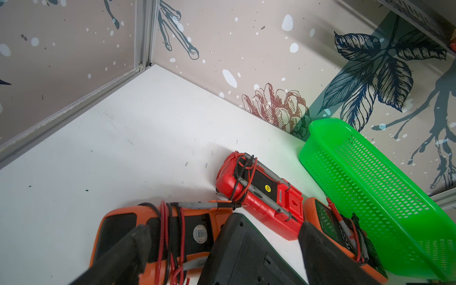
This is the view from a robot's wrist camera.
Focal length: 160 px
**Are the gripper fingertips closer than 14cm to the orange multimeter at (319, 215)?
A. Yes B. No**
B

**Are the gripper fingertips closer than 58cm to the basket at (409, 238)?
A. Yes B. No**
A

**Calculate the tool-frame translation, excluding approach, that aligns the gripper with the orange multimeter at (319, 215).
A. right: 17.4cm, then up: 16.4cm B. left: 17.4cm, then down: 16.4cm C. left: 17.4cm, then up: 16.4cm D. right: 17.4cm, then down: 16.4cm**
D

